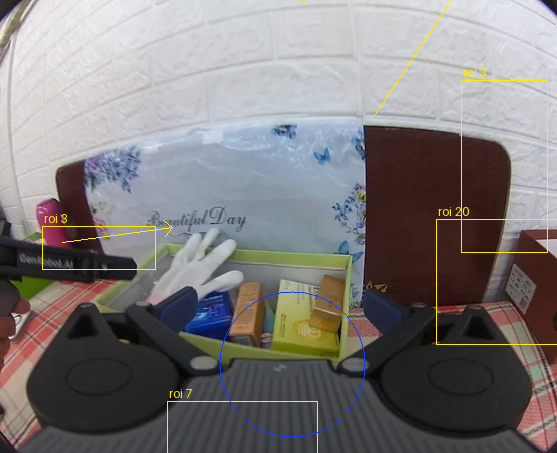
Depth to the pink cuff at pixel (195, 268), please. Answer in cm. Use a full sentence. Seen from the camera, the pink cuff at pixel (195, 268) lies at a depth of 30.0 centimeters.
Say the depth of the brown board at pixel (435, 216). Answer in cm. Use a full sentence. The camera sees the brown board at pixel (435, 216) at a depth of 28.0 centimeters.
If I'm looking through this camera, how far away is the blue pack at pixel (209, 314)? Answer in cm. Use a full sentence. From the viewpoint of this photo, the blue pack at pixel (209, 314) is 25.3 centimeters away.
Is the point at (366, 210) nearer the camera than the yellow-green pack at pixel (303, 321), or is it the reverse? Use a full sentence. From the camera's viewpoint, the closer of the point at (366, 210) and the yellow-green pack at pixel (303, 321) is the yellow-green pack at pixel (303, 321).
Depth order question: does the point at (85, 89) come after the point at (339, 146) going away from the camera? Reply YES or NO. YES.
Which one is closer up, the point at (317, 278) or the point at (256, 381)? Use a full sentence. Depth-wise, of the point at (317, 278) and the point at (256, 381), the nearer is the point at (256, 381).
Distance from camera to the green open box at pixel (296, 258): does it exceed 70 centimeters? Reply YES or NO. NO.
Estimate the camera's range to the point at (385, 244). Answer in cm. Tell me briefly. The camera depth at the point at (385, 244) is 30.9 centimeters.
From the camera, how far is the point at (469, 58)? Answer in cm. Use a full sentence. The camera sees the point at (469, 58) at a depth of 21.1 centimeters.
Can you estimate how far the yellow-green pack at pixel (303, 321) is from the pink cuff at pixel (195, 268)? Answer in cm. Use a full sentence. Measured in 3D, the distance from the pink cuff at pixel (195, 268) to the yellow-green pack at pixel (303, 321) is 14.2 centimeters.
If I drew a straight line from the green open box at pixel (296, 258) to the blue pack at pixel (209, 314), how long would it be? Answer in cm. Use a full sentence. The distance from the green open box at pixel (296, 258) to the blue pack at pixel (209, 314) is 12.8 centimeters.
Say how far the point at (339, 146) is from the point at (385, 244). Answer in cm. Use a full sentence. Between the point at (339, 146) and the point at (385, 244), the distance is 13.3 centimeters.
